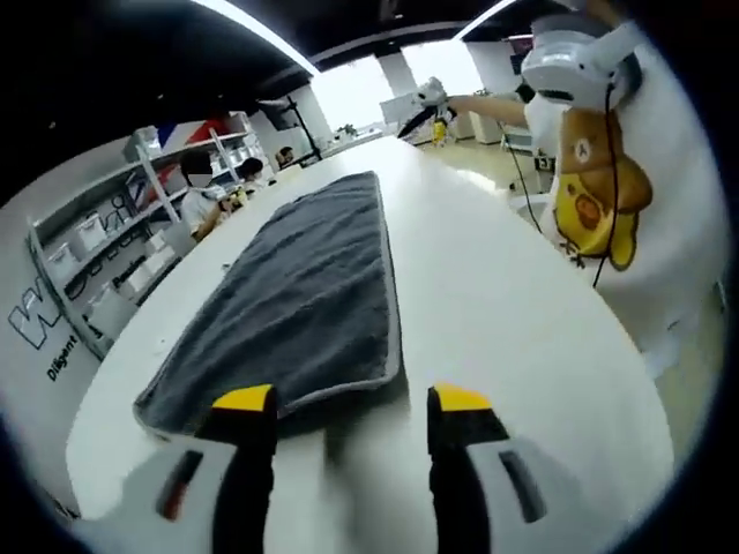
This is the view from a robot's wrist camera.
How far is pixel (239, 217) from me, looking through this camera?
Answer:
Pixel (239, 217) appears at a camera distance of 1.069 m.
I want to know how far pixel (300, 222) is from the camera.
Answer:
From where the picture was taken, pixel (300, 222) is about 0.480 m away.
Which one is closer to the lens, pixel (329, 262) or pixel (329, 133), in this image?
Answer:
Pixel (329, 262) and pixel (329, 133) differ in depth, and the closer of them is pixel (329, 262).
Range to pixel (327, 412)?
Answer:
Looking through the camera, pixel (327, 412) is about 0.147 m away.
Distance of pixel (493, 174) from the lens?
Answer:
The estimated depth of pixel (493, 174) from the camera is 2.468 m.
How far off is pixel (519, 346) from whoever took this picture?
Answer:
The estimated depth of pixel (519, 346) from the camera is 0.133 m.
